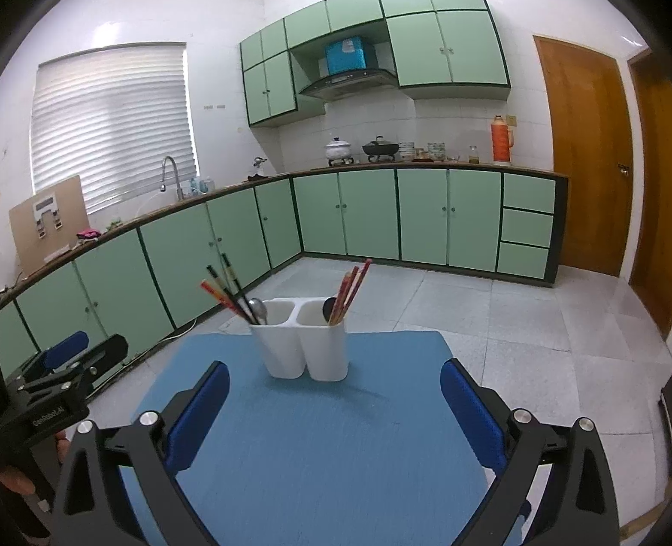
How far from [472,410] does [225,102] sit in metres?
2.799

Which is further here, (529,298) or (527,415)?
(529,298)

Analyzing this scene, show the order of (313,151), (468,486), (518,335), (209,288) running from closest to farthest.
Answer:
(468,486)
(209,288)
(518,335)
(313,151)

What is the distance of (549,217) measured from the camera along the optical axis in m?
1.255

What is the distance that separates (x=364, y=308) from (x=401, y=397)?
1.180 m

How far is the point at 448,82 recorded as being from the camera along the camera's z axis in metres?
1.307

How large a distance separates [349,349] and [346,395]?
0.373 ft

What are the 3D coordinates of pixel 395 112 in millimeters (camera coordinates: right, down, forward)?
(522, -1434, 1995)

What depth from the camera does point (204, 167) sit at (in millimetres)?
1983

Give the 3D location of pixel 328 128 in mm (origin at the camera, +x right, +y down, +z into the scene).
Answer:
(-78, -1463, 2382)

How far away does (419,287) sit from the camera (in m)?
1.703

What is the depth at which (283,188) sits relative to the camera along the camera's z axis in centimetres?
214.7

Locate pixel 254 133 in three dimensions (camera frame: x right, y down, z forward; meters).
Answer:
(-0.846, -1.465, 2.388)

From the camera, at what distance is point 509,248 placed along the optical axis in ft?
4.923

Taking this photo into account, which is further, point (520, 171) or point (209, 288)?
point (520, 171)

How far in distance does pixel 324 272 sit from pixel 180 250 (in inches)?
43.78

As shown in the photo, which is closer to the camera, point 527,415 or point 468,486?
point 527,415

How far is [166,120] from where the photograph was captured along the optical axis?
156.4 centimetres

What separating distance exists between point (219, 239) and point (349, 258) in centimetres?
108.7

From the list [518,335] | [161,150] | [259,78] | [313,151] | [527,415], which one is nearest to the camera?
[527,415]

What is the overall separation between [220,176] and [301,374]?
224.5 cm

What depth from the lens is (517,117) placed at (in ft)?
4.796

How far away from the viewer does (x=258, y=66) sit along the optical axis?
6.284ft
